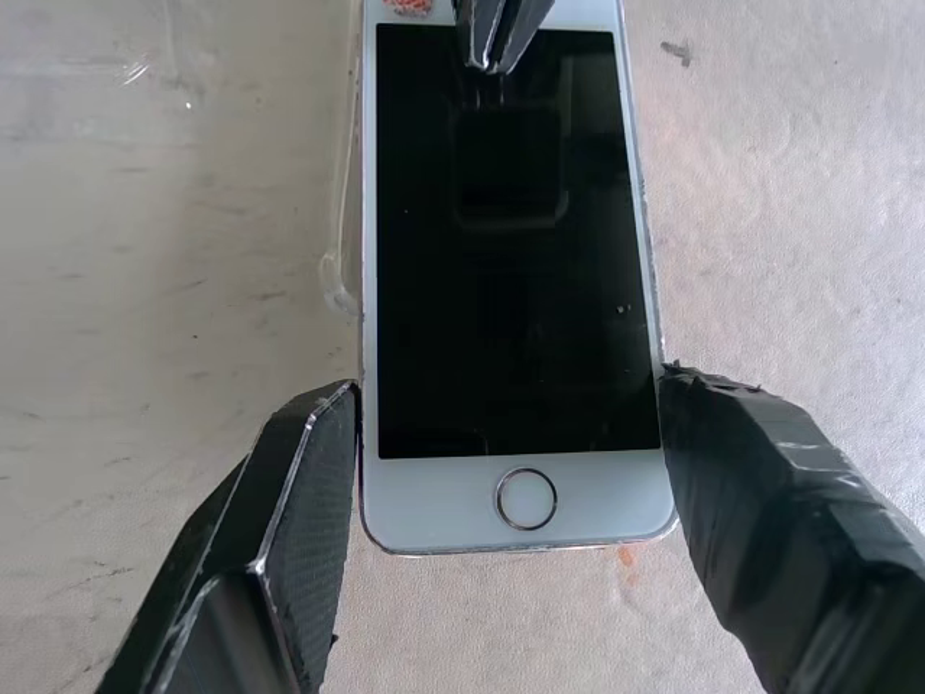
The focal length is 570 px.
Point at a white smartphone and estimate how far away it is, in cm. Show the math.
Location: (512, 346)
Endpoints: (517, 64), (517, 550)
Span in pixels = 550 - 64 = 486 px
Physical span ≈ 9.3 cm
Depth = focal length * physical span / span in pixels = 570 * 9.3 / 486 = 10.9 cm
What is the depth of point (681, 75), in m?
0.139
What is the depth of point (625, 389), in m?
0.102
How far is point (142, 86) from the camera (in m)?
0.126
